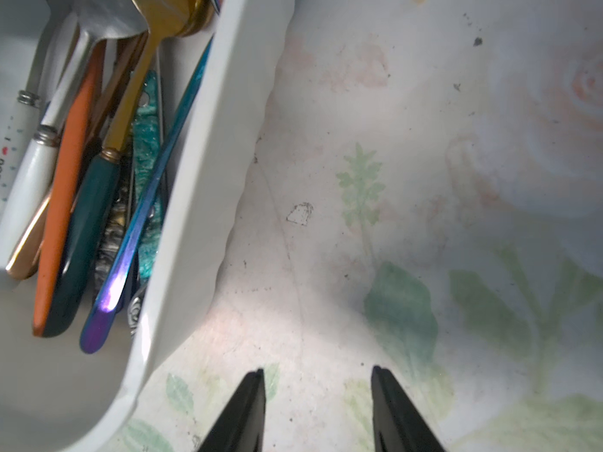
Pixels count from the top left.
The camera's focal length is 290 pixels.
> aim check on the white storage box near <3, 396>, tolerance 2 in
Nope.
